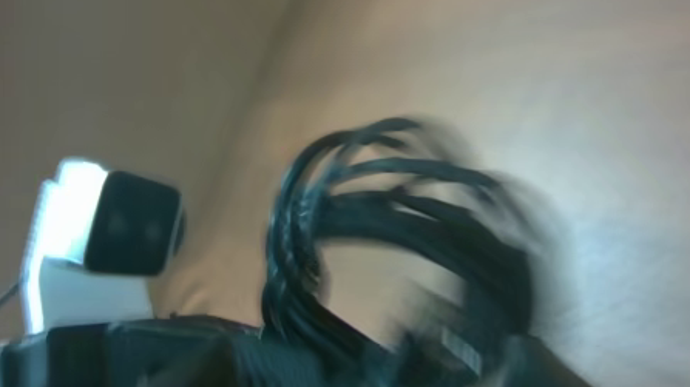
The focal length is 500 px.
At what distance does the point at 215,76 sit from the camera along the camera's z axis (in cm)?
87.6

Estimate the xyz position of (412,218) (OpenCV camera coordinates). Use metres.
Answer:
(0.022, 0.008, 0.157)

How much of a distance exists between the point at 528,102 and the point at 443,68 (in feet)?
0.407

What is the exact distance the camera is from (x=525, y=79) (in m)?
0.391

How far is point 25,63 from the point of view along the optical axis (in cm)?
74.5

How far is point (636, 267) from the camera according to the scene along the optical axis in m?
0.273

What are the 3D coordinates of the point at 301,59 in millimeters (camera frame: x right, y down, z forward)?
(-66, -208, 774)

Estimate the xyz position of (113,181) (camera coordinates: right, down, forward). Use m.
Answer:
(-0.088, -0.005, 0.196)

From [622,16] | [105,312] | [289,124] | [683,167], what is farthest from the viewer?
[289,124]

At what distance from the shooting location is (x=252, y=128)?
2.728 feet

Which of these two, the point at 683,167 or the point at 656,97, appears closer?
the point at 683,167

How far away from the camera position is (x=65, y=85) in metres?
0.772

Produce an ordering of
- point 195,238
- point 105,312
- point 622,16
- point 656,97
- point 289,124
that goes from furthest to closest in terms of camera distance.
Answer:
point 195,238 > point 289,124 > point 622,16 > point 656,97 > point 105,312

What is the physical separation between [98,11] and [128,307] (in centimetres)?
72.4

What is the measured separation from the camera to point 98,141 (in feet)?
2.631

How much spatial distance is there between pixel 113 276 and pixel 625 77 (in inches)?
12.64

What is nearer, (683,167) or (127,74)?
(683,167)

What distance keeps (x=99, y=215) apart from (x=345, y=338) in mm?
104

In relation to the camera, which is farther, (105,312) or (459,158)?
(459,158)

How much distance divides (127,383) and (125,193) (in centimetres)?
7.1

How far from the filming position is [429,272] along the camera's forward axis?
40.0cm

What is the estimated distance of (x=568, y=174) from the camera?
12.97 inches

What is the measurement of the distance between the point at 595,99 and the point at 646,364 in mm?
175
